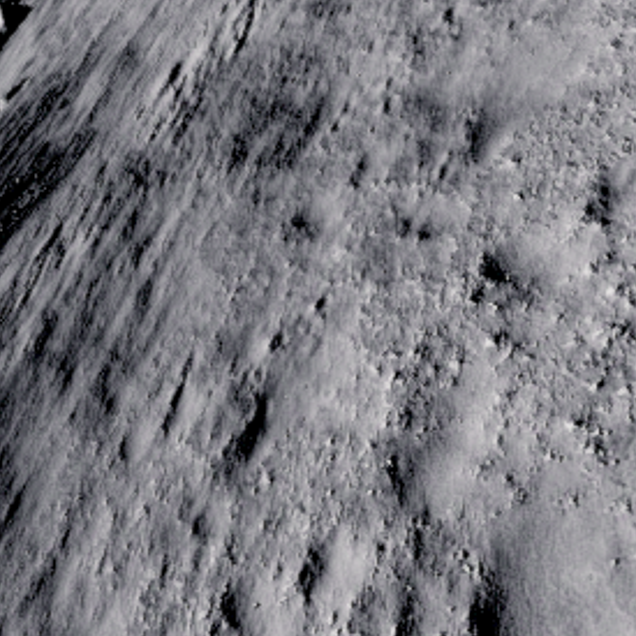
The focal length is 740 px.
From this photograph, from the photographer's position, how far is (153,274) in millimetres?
13534

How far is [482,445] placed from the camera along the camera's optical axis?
6144 millimetres

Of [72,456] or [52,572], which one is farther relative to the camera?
[72,456]

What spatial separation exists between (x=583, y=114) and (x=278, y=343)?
13.0 ft

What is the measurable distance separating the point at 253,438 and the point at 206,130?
9703 mm

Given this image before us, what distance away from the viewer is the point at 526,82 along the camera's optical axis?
905cm

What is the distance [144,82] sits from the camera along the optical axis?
2367 centimetres

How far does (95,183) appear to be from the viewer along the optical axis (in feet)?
66.3

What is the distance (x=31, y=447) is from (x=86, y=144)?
14.0 metres

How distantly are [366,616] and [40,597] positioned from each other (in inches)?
226

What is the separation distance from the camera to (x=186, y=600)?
7.39 meters

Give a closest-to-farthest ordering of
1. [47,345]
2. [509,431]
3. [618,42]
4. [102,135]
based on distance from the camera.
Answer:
[509,431] → [618,42] → [47,345] → [102,135]

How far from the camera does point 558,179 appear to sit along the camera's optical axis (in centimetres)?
762

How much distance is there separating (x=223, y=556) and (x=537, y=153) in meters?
5.17

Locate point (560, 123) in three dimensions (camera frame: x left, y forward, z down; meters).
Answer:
(-2.34, 8.14, -1.82)

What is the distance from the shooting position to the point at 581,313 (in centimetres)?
636

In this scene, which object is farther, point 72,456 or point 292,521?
point 72,456

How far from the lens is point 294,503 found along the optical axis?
7236 millimetres

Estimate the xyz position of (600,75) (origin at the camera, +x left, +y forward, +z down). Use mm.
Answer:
(-2692, 8193, -2271)

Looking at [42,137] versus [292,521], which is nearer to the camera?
[292,521]

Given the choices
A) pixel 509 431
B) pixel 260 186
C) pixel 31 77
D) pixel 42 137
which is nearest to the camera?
pixel 509 431

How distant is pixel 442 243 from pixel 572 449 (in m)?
3.22

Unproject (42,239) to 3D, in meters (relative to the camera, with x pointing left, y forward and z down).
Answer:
(7.70, 20.50, -2.10)
